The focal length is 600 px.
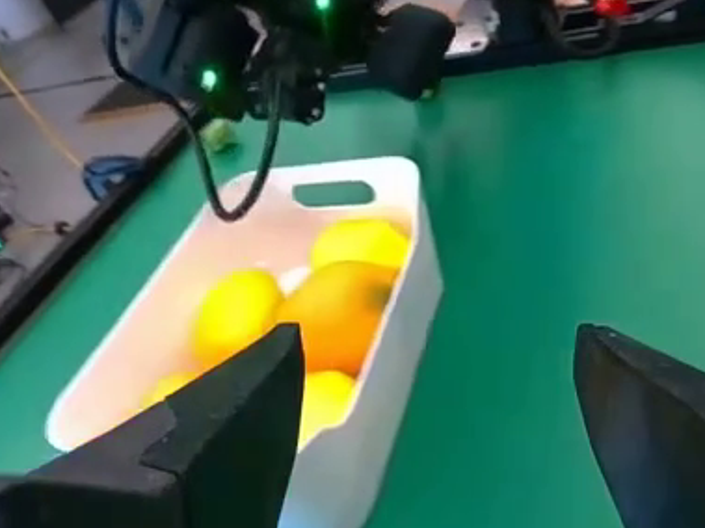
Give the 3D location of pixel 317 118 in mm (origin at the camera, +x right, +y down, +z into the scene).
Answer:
(-25, -108, 443)

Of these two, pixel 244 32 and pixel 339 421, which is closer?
pixel 339 421

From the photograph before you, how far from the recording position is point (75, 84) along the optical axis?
4.47m

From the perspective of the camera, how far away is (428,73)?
0.40 meters

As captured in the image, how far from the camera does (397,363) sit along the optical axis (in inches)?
11.99

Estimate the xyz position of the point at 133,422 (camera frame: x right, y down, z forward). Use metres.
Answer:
(-0.025, 0.018, 0.071)

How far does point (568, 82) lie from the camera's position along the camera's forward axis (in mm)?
487

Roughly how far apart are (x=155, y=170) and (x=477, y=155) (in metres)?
0.35

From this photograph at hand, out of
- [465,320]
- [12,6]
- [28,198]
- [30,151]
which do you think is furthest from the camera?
[12,6]

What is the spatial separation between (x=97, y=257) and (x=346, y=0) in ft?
1.07

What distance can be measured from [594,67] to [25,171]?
12.023 feet

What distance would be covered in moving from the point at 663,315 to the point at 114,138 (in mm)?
3512

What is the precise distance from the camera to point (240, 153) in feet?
2.01

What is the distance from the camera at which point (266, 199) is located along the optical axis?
0.40 m

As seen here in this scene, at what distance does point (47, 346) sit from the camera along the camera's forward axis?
1.593ft

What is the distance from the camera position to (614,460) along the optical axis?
0.295 feet

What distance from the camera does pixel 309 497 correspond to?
25.1 cm

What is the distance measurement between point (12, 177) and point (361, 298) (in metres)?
3.78

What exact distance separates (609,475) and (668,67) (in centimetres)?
45.8

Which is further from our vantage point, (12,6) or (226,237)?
(12,6)

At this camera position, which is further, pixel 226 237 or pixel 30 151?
pixel 30 151

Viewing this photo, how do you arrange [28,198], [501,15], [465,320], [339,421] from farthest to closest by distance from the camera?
[28,198] > [501,15] > [465,320] > [339,421]

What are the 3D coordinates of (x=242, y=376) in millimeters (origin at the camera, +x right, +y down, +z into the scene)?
(-15, 15, 84)
